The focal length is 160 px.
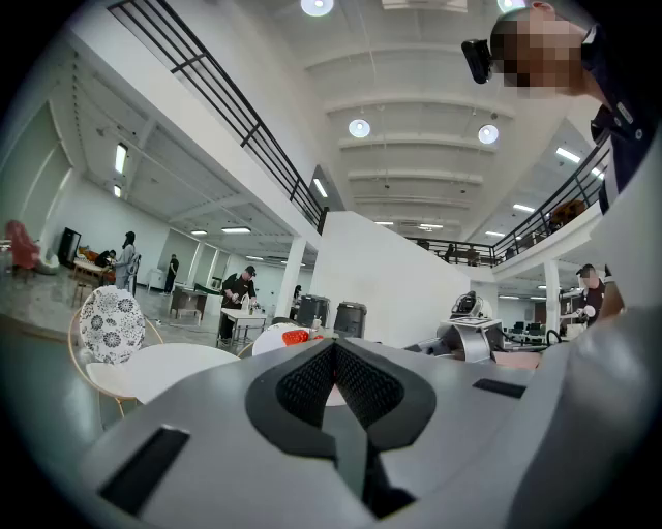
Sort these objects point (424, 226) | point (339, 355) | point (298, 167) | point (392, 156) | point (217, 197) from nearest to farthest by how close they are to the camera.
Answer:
point (339, 355) → point (217, 197) → point (298, 167) → point (392, 156) → point (424, 226)

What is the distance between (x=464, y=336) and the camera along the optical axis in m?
0.130

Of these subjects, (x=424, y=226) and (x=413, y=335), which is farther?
(x=424, y=226)

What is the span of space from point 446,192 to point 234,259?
844.6 centimetres

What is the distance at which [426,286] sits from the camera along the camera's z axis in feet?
9.975

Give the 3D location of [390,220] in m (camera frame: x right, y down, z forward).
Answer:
(2.536, -1.936, 6.604)

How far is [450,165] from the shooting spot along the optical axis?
3858 millimetres

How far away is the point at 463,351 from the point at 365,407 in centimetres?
12.4

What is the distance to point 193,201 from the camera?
267.5cm

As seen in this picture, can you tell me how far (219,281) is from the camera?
4.966 m

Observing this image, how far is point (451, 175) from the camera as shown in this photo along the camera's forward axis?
406.2 centimetres

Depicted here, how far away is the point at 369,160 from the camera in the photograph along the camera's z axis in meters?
4.552

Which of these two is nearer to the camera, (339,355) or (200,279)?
(339,355)

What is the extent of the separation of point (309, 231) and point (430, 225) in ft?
18.523

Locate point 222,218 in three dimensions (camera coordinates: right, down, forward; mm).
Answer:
(-2812, -1159, 3416)

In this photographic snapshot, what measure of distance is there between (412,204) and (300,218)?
4.991m

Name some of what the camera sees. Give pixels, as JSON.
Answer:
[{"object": "table", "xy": [175, 365]}, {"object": "plate", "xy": [272, 336]}]

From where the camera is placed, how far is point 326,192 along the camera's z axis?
5.011 metres
